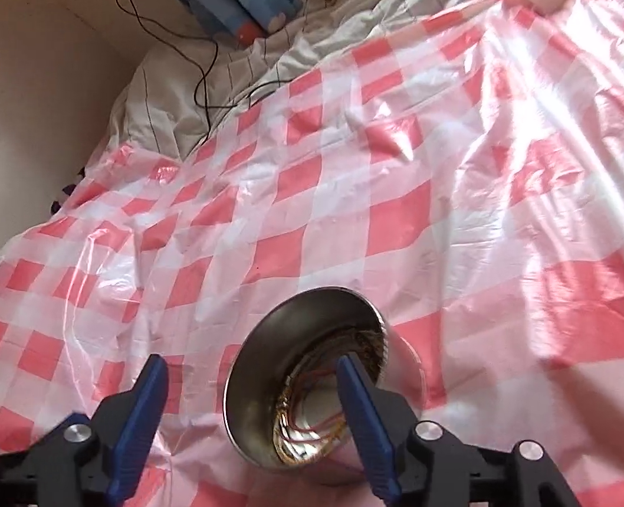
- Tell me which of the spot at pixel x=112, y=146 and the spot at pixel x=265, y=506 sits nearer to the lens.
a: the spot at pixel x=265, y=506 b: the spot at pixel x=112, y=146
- a
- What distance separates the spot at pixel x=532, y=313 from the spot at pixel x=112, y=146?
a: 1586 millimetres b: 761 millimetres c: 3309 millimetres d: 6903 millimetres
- b
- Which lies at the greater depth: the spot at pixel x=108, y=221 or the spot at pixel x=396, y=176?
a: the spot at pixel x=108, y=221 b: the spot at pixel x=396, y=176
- a
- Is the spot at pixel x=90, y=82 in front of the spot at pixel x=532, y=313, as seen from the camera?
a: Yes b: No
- b
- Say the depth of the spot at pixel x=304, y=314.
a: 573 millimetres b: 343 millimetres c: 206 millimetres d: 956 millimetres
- c
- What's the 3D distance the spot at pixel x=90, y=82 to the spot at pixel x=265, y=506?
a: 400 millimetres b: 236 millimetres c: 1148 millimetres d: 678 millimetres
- c
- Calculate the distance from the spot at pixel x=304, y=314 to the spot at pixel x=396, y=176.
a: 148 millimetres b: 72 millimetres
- a
